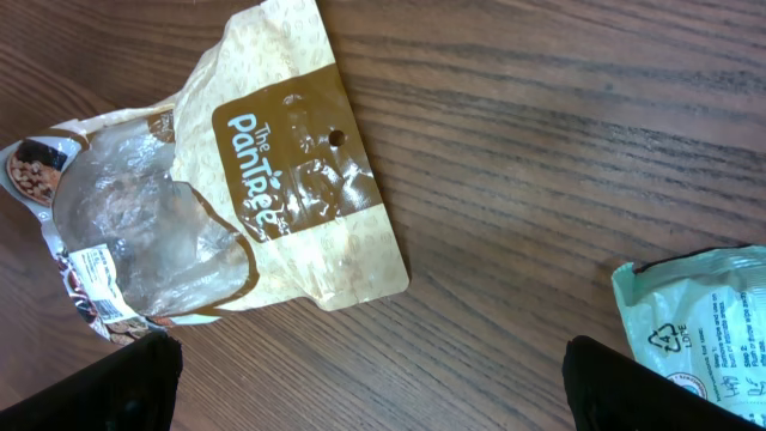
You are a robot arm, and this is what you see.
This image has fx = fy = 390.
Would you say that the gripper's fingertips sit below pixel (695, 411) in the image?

no

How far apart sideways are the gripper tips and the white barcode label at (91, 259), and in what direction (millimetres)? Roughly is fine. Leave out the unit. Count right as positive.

-169

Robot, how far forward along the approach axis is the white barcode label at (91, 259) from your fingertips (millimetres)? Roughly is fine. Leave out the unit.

120

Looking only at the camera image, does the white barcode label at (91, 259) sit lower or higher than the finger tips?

higher

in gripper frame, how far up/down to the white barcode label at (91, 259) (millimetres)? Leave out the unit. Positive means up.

-46

